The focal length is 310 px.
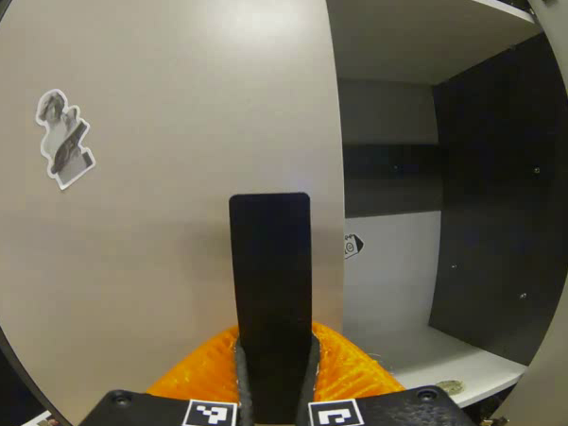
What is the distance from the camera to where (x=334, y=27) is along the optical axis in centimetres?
23.7

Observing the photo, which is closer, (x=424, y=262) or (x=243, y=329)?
(x=243, y=329)

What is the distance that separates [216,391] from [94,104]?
0.538 feet

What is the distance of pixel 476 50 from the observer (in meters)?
0.252

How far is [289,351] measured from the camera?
0.389 feet

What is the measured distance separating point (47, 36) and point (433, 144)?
1.651 feet

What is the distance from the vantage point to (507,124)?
27.5 centimetres

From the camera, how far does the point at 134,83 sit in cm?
13.2

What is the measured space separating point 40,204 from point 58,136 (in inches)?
1.81

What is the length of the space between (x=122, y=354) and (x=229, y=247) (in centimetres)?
11.0

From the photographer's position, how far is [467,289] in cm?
37.2

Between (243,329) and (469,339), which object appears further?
(469,339)

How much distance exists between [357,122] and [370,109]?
33mm

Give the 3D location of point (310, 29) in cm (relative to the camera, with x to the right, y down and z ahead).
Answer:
(1.5, -11.5, 13.9)

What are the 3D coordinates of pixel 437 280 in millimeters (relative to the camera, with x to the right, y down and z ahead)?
(255, 132, 450)

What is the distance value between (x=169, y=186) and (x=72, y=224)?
6.4 cm

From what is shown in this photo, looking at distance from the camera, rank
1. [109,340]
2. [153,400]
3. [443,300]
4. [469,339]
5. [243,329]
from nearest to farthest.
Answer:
[153,400], [243,329], [109,340], [469,339], [443,300]

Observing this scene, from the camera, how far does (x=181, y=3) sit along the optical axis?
128 mm

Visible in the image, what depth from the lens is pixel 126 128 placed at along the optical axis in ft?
0.442

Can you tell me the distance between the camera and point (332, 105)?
14.5 centimetres

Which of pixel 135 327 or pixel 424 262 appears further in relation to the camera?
pixel 424 262

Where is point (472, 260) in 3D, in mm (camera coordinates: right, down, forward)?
(266, 81, 366)

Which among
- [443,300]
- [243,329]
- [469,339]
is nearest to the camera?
[243,329]
